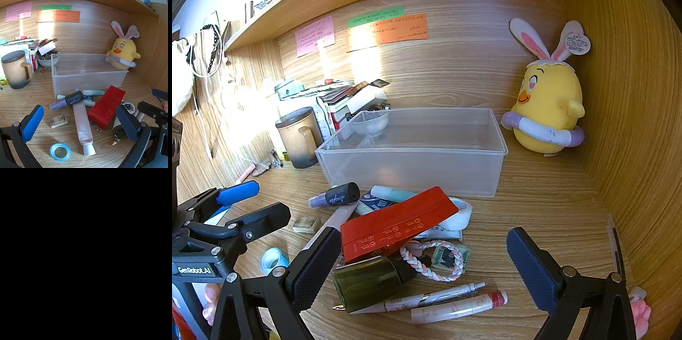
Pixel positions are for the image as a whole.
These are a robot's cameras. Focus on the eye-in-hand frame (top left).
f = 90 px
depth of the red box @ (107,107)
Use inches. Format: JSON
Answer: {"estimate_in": 8.1}
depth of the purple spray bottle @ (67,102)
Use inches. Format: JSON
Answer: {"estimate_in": 8.0}
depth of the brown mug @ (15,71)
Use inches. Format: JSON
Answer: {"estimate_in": 7.9}
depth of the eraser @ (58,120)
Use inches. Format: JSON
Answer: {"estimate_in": 7.0}
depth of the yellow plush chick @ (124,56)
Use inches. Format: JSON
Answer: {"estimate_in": 14.8}
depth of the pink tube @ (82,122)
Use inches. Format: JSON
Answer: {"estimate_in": 7.0}
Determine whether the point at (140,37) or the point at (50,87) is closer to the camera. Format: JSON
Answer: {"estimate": "point at (50,87)"}
